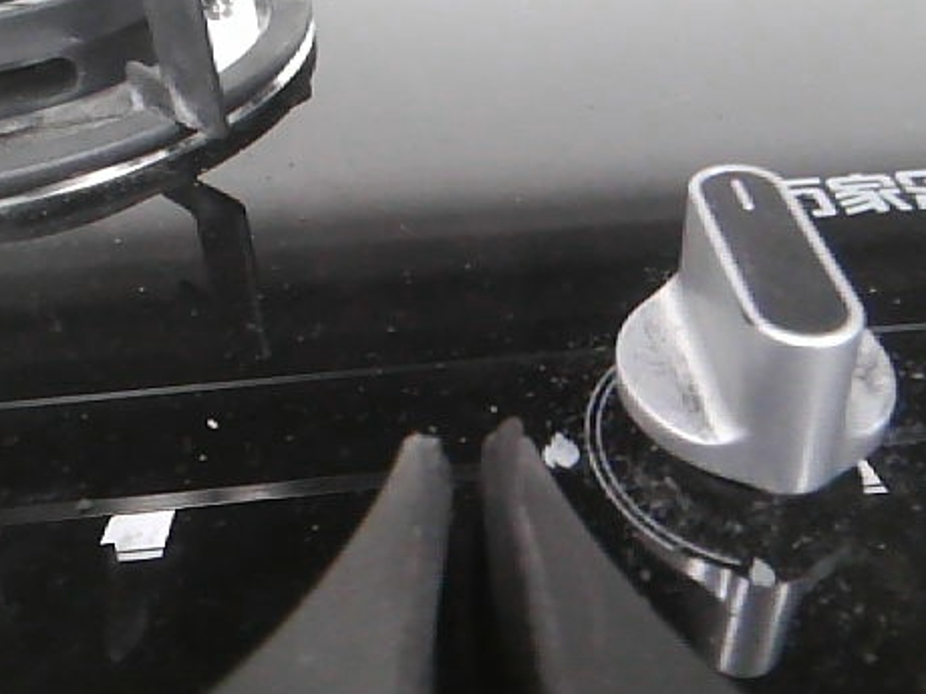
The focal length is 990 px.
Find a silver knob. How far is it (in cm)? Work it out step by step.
Position in the image: (753, 369)
Edge pixels: (710, 472), (819, 238)
Apparent size = sqrt((819 - 710)^2 + (472 - 238)^2) = 258 px
Physical size ≈ 3.8 cm
Depth = focal length * physical size / apparent size = 990 * 3.8 / 258 = 14.6 cm
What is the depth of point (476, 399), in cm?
18.5
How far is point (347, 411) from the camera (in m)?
0.186
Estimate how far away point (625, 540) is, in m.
0.155
